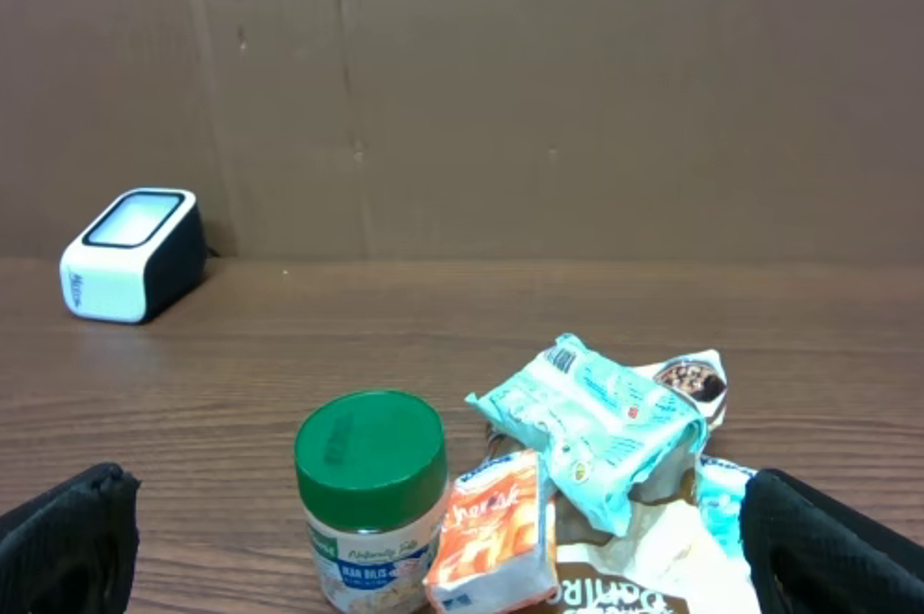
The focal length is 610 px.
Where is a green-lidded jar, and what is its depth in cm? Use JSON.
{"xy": [369, 449], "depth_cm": 25.3}
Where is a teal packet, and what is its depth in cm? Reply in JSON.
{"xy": [584, 410], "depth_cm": 30.2}
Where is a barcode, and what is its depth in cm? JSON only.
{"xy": [559, 356], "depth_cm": 34.1}
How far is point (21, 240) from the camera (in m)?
0.691
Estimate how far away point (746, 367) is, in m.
0.436
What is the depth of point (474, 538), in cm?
24.8
